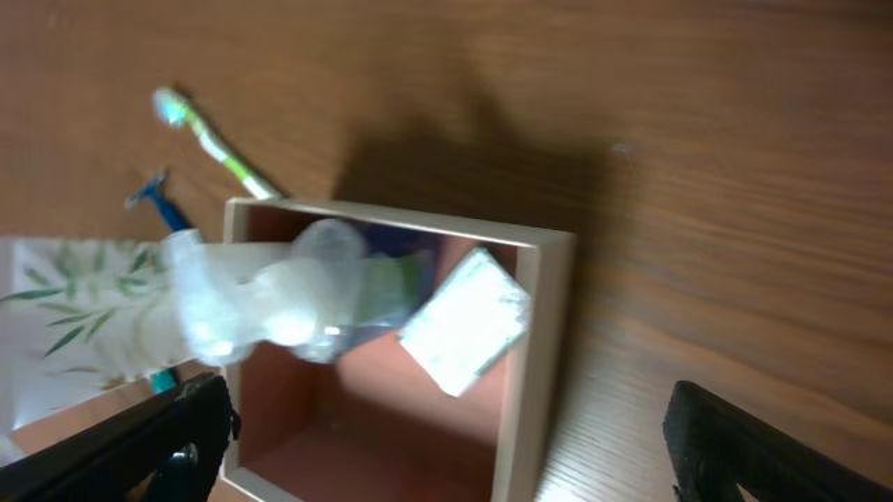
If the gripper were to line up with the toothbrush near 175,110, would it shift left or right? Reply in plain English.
Relative to the gripper, the toothbrush near 175,110 is on the left.

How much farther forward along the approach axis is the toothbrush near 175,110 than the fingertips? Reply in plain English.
The axial distance from the jaws to the toothbrush near 175,110 is 0.350 metres.

